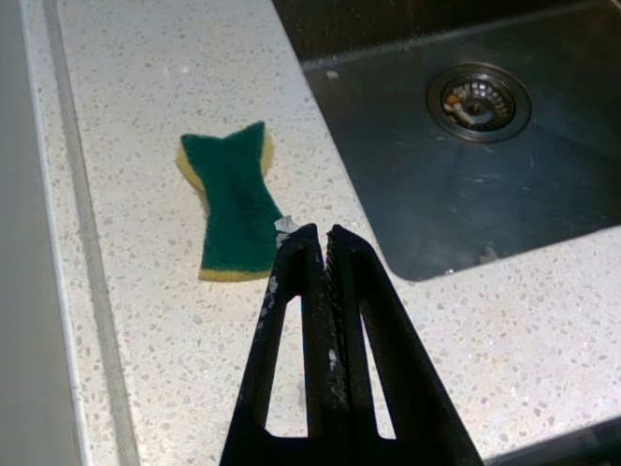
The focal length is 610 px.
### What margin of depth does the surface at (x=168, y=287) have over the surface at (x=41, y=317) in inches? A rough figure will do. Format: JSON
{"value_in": 3}

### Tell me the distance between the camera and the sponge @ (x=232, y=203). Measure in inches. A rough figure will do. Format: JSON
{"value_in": 14}

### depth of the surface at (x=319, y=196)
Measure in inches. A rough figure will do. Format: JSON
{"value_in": 15}

